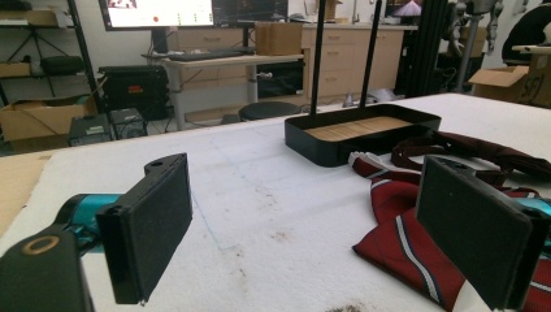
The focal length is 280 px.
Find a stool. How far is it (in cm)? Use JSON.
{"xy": [263, 109], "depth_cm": 137.8}
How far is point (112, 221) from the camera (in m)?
0.06
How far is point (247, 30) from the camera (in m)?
2.02
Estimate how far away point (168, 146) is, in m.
0.35
